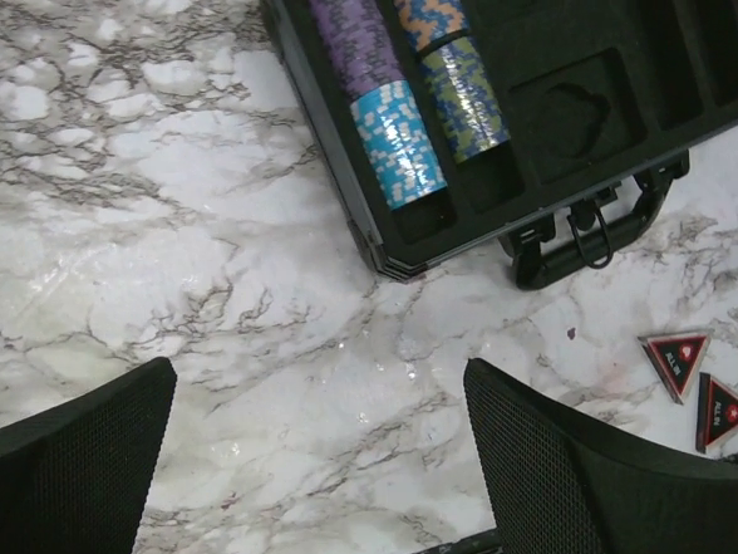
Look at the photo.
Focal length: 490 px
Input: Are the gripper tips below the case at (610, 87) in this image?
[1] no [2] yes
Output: 2
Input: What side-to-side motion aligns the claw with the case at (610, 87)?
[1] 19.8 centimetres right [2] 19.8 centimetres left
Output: 1
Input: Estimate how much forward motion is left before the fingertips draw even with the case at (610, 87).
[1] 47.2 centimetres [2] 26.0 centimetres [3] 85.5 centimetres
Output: 2
